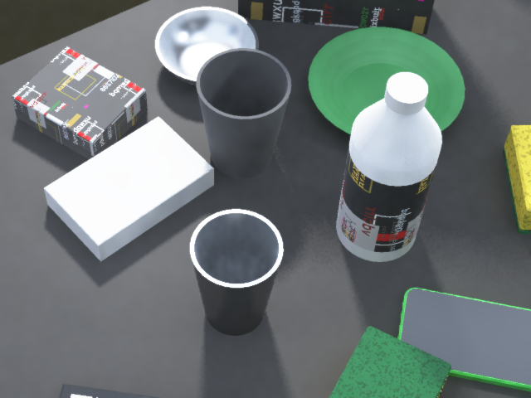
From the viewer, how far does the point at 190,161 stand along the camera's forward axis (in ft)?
2.935

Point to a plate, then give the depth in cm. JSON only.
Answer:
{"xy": [368, 68], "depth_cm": 99.6}

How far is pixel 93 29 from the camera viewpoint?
1018mm

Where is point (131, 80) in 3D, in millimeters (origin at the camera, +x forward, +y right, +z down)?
(980, -127, -112)

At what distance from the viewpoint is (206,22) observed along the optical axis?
1.006 m

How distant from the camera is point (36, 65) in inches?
38.86

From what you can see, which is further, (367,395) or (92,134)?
(92,134)

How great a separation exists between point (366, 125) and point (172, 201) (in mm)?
195

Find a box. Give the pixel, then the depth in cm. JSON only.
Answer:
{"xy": [129, 187], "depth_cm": 87.6}

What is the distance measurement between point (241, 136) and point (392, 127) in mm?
149

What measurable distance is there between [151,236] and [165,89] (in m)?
0.166

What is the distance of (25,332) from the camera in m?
0.820

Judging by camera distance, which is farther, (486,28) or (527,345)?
(486,28)

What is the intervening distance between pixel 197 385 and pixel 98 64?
12.71 inches

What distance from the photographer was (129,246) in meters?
0.871

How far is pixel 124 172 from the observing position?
0.885 metres

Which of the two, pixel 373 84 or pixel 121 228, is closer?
pixel 121 228

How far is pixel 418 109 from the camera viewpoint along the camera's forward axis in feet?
2.449

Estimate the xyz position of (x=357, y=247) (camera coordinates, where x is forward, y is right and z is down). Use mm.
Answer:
(865, 77, 41)
